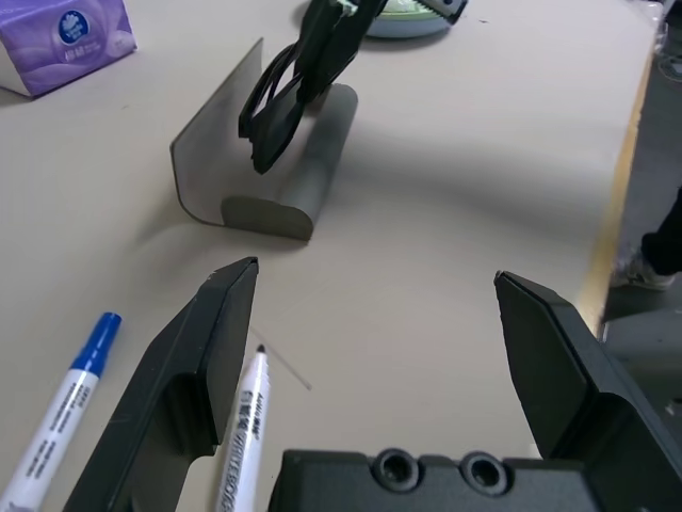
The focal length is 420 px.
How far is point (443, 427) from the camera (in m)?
0.196
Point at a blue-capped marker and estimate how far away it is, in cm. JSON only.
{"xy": [25, 493], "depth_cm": 16.1}
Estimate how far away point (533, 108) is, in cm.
38.5
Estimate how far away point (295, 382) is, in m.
0.207
